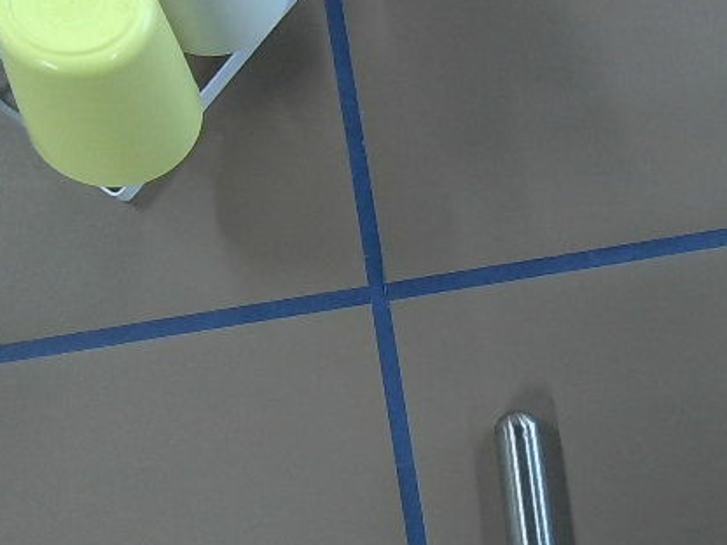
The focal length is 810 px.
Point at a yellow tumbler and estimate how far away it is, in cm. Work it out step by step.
Position in the image: (96, 67)
Edge pixels: (14, 96), (170, 30)
Apparent size = √((170 - 14)² + (96 - 30)²) = 169 px
True size ≈ 6.5 cm
Depth = focal length · true size / apparent size = 810 · 6.5 / 169 = 31.2 cm
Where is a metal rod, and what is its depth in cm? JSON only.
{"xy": [519, 432], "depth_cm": 41.8}
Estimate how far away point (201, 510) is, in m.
0.428
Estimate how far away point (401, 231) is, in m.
0.443
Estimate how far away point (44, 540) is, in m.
0.426
